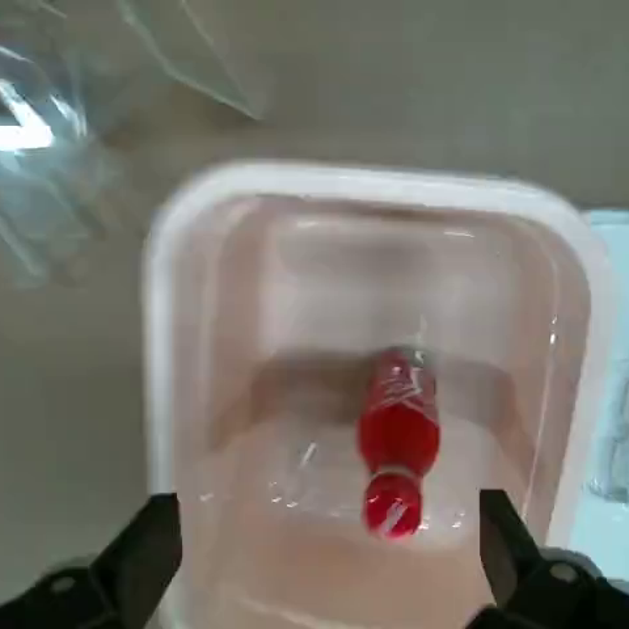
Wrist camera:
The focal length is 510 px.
To bring the tool in line with the Coca-Cola bottle at x=401, y=426, nudge it right.
Measured from the fingertips, the pink basket at x=374, y=180 is 0.147 m away.
Projected onto the approach axis, the distance from the fingertips to the Coca-Cola bottle at x=401, y=426 comes to 0.133 m.
